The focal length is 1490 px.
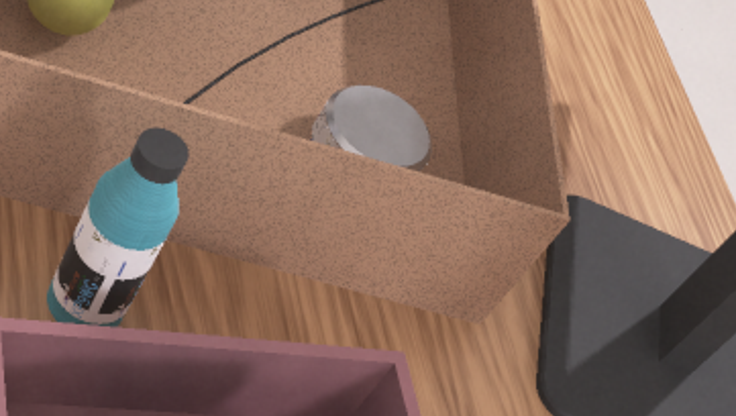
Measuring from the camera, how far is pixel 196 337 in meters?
0.846

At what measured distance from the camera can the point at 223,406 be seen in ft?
2.958

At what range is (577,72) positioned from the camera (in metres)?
1.302

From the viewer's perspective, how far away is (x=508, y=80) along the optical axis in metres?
1.121

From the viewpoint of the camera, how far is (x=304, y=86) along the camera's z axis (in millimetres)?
1137

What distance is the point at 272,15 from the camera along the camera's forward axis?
46.21 inches

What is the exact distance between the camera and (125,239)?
839 millimetres

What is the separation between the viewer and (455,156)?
116.1 centimetres
